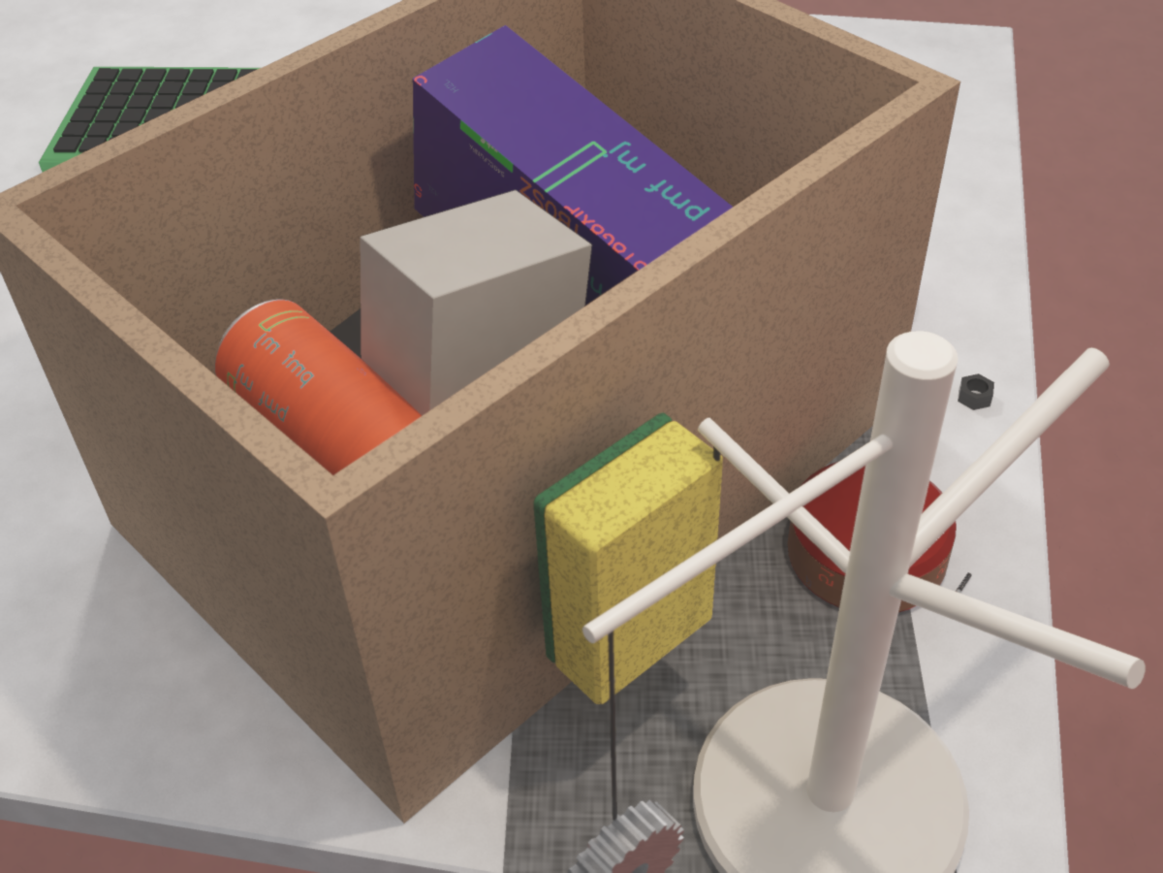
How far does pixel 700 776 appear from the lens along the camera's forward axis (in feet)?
2.045

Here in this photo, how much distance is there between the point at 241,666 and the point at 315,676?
10.8 cm

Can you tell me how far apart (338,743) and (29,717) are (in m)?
0.166

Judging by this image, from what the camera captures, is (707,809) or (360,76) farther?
(360,76)

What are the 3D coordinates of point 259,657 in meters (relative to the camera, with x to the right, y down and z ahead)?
(-0.158, 0.108, 0.661)

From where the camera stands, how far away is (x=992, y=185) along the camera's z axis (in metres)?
0.953

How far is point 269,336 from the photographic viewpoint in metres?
0.615

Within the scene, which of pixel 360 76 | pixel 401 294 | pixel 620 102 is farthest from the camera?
pixel 620 102

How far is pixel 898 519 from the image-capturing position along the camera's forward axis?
460 mm

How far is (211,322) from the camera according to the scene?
0.716 m

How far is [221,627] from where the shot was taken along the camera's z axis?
2.258 feet

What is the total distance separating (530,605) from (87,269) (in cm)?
23.9

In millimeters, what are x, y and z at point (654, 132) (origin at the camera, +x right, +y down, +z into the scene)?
(44, -183, 810)

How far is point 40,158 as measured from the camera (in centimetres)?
101.1

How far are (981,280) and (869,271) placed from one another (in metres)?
0.234

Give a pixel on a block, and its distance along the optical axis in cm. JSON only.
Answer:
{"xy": [465, 293], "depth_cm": 56.4}

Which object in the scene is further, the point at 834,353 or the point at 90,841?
the point at 90,841

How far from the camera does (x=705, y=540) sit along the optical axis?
577mm
